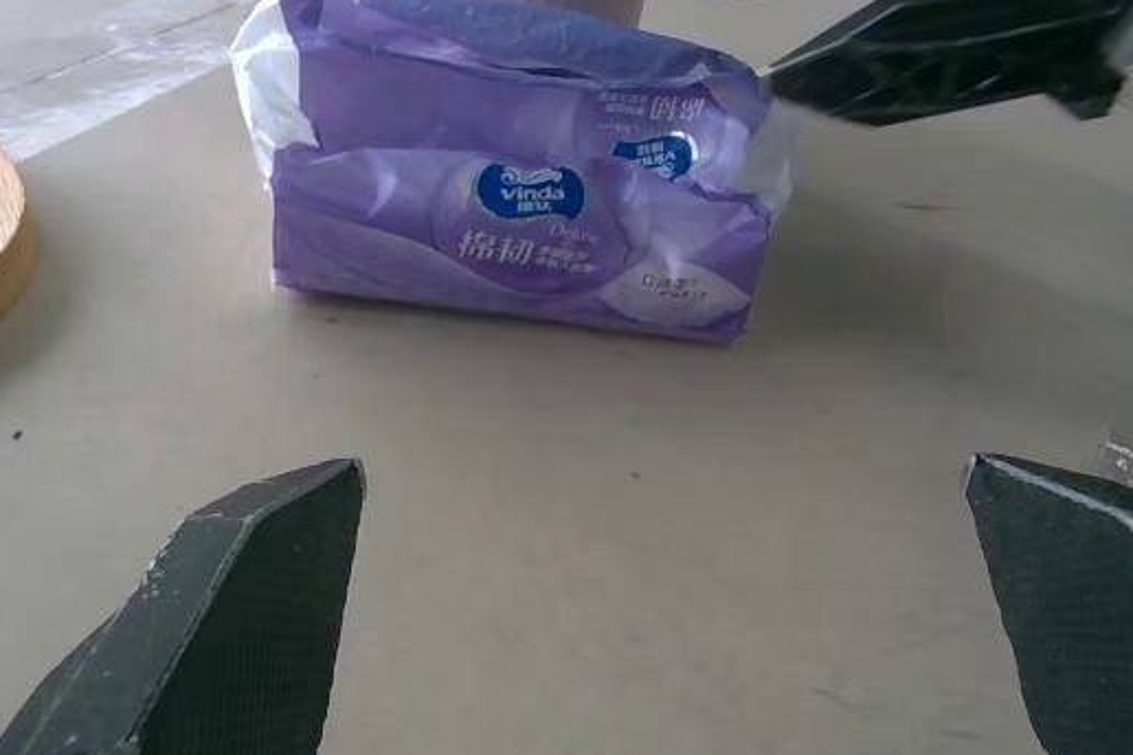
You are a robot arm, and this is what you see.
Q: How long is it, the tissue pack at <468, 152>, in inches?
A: 5.3
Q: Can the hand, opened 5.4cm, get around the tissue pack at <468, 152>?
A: No
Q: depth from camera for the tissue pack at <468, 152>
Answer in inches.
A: 8.0
